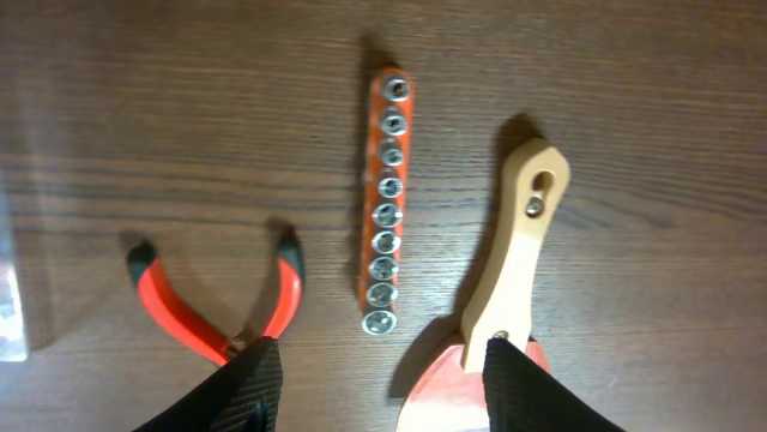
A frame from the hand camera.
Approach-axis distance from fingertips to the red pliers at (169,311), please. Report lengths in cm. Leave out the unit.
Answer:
7.4
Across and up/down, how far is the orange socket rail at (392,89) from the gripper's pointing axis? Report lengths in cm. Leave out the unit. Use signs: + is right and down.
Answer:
[0.4, -5.2]
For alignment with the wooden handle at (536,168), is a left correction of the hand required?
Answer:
no
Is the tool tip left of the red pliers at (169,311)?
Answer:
no
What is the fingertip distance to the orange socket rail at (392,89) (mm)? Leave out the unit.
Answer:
104
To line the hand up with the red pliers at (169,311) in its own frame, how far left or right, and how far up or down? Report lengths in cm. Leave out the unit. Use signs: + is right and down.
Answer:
[-9.9, 4.5]
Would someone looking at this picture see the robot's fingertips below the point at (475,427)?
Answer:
no
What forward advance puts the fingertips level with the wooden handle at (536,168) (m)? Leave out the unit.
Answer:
0.093
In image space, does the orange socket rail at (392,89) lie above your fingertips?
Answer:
yes
